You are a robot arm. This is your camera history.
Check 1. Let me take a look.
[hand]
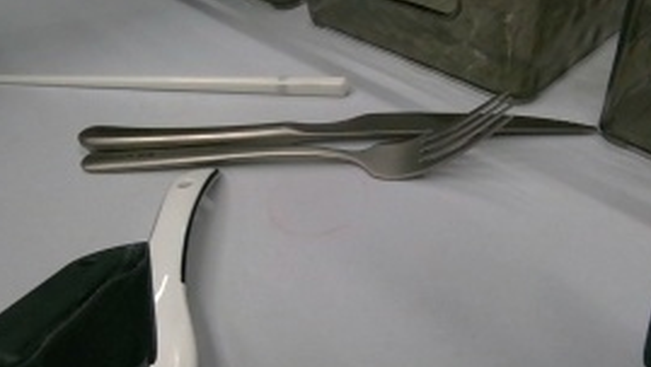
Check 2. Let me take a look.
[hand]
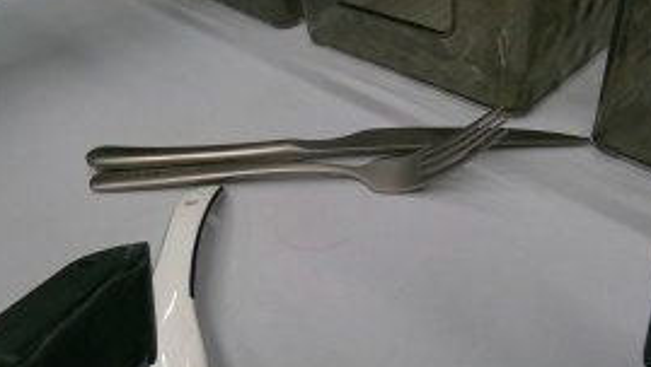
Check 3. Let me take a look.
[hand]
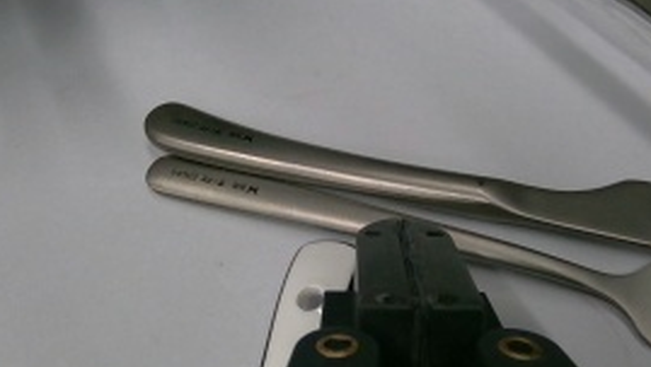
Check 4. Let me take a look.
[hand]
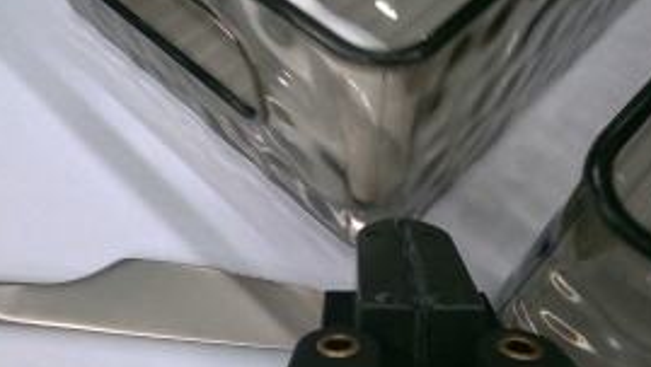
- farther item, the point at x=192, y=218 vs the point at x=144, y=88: the point at x=144, y=88
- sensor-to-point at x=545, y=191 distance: 152 mm
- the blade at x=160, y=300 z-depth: 138 mm
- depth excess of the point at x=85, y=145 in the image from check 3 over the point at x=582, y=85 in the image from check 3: 27 mm
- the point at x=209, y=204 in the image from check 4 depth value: 154 mm
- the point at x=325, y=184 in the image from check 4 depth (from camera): 126 mm
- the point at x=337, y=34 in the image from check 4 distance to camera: 83 mm
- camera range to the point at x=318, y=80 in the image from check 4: 93 mm
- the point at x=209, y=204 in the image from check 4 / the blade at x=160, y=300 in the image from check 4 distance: 31 mm
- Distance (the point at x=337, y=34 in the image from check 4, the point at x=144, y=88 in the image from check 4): 113 mm
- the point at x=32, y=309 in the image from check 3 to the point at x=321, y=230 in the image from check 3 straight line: 83 mm
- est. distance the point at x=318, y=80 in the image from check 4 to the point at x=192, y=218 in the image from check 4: 75 mm
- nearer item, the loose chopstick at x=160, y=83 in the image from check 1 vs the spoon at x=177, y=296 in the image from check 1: the spoon
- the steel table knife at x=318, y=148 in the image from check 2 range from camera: 236 mm
